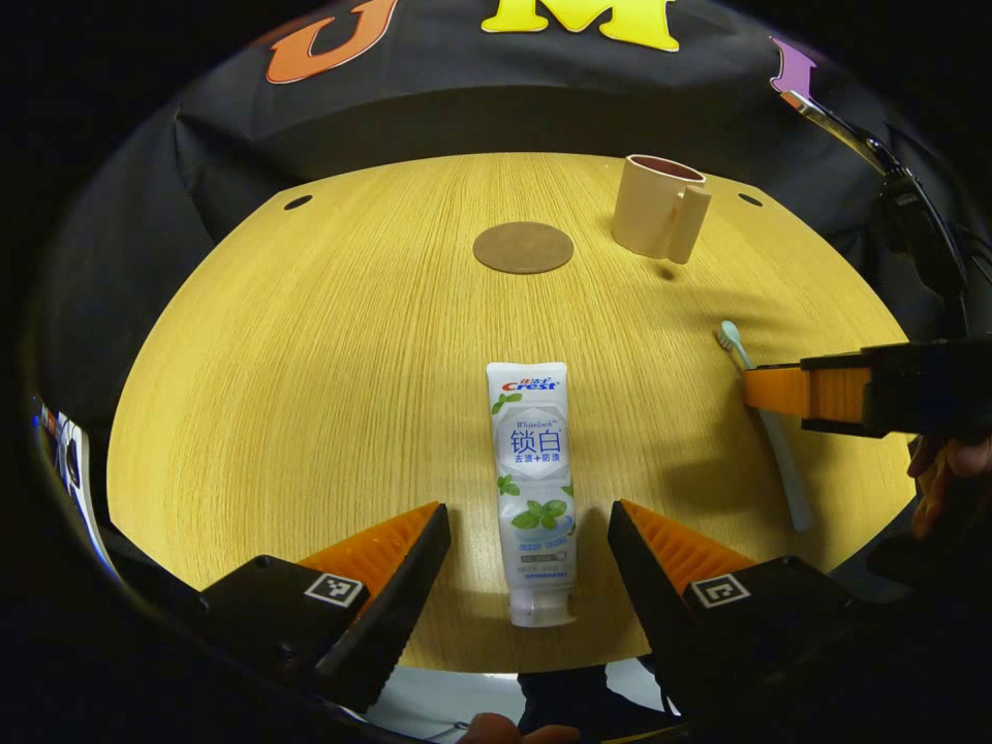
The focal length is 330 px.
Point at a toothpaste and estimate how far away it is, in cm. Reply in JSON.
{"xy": [527, 385], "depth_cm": 14.9}
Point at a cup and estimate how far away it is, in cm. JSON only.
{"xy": [660, 208], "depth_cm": 22.9}
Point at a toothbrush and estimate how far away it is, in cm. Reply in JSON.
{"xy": [730, 337], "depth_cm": 21.0}
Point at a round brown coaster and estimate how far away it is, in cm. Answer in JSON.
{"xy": [519, 246], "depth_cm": 26.3}
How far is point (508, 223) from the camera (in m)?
0.287
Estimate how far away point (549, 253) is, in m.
0.260
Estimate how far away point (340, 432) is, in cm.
15.9
